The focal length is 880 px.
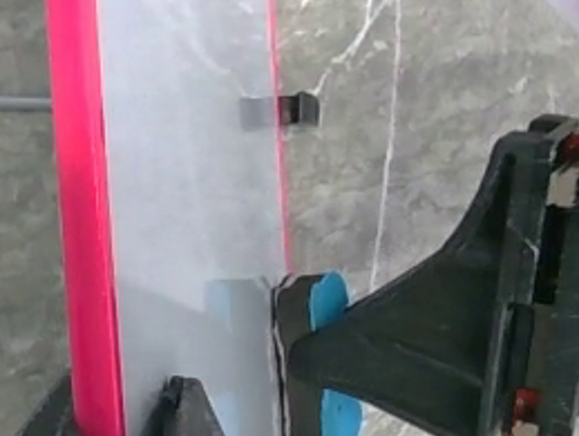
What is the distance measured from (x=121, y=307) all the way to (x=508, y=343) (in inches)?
7.50

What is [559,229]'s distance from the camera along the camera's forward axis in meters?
0.268

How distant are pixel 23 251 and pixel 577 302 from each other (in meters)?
0.213

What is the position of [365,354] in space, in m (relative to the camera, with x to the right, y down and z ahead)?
(0.026, 0.048, 0.311)

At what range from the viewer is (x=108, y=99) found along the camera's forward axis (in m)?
0.116

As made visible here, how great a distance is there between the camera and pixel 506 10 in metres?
0.532

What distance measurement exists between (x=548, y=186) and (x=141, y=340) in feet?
0.548

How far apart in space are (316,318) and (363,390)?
0.032m

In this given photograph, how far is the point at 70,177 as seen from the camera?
0.110 m

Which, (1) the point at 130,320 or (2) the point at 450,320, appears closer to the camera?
(1) the point at 130,320

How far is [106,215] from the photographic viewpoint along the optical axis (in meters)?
0.111

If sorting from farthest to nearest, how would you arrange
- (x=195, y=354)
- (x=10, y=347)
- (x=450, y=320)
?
1. (x=10, y=347)
2. (x=450, y=320)
3. (x=195, y=354)

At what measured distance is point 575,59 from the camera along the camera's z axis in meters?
0.565

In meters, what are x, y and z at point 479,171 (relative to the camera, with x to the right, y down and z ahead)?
(0.105, -0.025, 0.511)

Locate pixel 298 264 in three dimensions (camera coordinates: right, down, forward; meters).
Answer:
(0.004, 0.023, 0.434)

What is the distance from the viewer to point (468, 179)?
50.5cm

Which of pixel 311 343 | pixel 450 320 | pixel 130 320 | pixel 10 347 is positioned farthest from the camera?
pixel 10 347

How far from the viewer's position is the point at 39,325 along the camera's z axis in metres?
0.354

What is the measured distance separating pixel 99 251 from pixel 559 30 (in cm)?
49.9

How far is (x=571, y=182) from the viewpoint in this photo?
0.835 feet

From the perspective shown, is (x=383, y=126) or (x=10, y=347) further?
(x=383, y=126)

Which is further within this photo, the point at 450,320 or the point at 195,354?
the point at 450,320

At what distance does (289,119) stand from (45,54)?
0.411 ft
